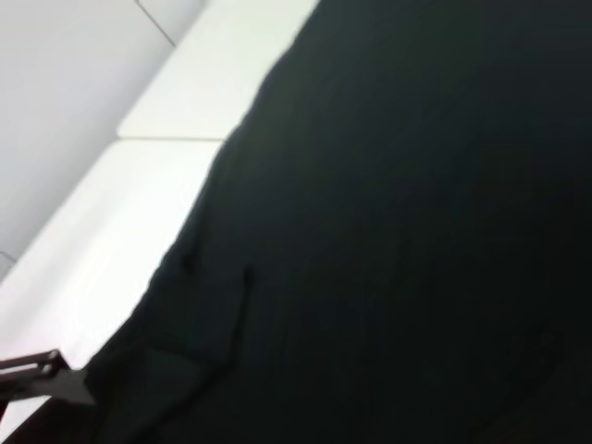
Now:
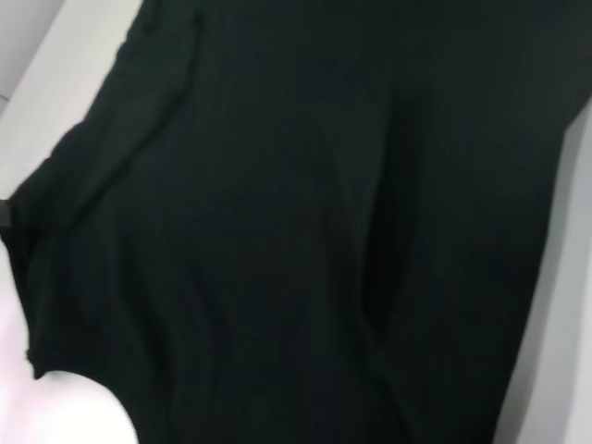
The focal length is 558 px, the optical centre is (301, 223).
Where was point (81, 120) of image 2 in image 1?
[103, 347]
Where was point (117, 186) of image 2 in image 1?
out of view
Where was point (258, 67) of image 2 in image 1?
[323, 375]
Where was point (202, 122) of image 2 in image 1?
[249, 419]
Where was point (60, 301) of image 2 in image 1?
out of view
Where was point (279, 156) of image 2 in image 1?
out of view
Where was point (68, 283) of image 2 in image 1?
out of view
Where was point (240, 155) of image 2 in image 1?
out of view
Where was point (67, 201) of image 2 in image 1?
out of view
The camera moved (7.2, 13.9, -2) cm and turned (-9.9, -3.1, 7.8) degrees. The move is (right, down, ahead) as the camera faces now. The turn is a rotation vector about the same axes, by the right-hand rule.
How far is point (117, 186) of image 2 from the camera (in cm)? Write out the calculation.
In image 1: out of view, so can't triangulate
Depth by eye ≈ 45.0 cm
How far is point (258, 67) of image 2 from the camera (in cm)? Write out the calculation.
In image 1: (323, 375)
Lens distortion: small
Corrected for the turn = (323, 375) rotated by (9.9, 3.1, -7.8) degrees = (366, 270)
Disparity in y = 270 − 67 = 203 px
Pixels from centre = 270 − 223 = 47 px
Depth = (focal length × move down − pixels from centre × move ahead) ÷ disparity = (558 × 13.9 − 47 × (-2)) ÷ 203 = (7756.2 − (-94)) ÷ 203 = 7850.2 ÷ 203 = 38.7 cm
